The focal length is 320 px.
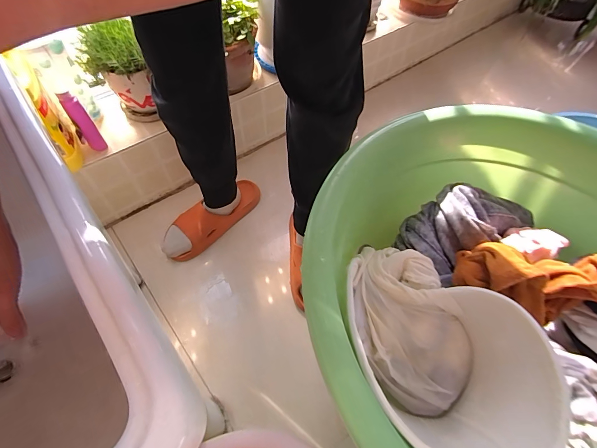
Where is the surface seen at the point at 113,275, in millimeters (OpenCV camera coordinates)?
(-128, 35, 218)

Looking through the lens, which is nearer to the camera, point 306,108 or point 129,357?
point 129,357

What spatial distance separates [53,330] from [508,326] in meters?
0.50

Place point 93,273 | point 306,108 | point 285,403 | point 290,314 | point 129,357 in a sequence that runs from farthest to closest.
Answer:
point 290,314
point 285,403
point 306,108
point 93,273
point 129,357

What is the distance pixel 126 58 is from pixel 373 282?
60.9cm

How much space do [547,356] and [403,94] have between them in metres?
1.26

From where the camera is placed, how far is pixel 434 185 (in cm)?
44.5

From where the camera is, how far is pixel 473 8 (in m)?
1.26

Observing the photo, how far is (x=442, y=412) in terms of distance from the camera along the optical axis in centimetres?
31.0

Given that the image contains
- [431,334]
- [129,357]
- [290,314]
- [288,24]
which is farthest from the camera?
[290,314]

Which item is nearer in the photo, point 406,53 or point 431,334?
point 431,334

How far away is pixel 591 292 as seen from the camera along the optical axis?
31.2 cm

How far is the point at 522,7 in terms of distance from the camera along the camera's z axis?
150.1 cm

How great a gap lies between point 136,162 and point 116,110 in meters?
0.14

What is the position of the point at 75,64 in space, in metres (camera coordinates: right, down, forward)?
(-0.454, -0.325, 0.645)

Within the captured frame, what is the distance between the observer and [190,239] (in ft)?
2.39

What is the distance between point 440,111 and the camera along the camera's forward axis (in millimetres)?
389

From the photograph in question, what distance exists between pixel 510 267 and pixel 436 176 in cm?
17.1

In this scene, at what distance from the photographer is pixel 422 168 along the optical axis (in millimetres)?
434

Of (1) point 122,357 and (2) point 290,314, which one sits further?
(2) point 290,314

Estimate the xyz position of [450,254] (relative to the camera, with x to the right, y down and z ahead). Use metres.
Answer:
(0.186, 0.037, 0.386)

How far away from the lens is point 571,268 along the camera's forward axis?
0.34 meters
